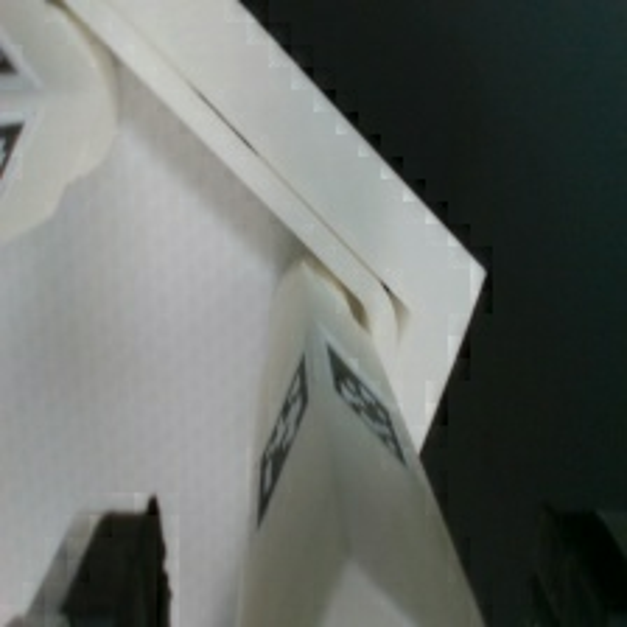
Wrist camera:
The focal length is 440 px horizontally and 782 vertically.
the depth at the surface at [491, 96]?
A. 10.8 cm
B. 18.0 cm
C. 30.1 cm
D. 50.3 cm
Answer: B
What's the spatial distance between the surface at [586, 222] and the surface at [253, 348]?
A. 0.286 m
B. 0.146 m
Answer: B
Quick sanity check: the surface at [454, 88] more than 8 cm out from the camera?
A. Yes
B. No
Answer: A
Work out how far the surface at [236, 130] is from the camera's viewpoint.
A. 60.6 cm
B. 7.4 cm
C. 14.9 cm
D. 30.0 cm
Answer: C
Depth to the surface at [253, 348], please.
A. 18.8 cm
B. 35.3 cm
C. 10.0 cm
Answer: A
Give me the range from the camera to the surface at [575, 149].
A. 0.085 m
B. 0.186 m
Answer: B
